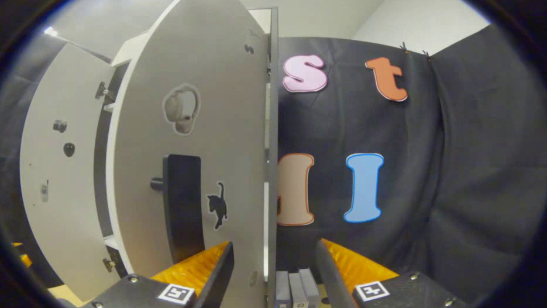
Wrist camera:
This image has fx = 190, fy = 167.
### If I drew a straight line from the point at (299, 291) to the point at (296, 38), how long would it be? In cm, please. Just the number.
115.5

### If I drew a straight line from the point at (316, 205) to the point at (407, 209), how long would it be? In cm, please. Just the number.
42.2

### If I drew a straight line from the point at (320, 83) to the point at (359, 115), how long would it be? In cm, please. Just the number.
22.7

### Tell me if the point at (296, 38) is beyond 50 cm from the camera. Return a boolean.
True

### Work out how far the point at (420, 153) is from the camera's viewpoint. In cm, please. Just the number.
63.4

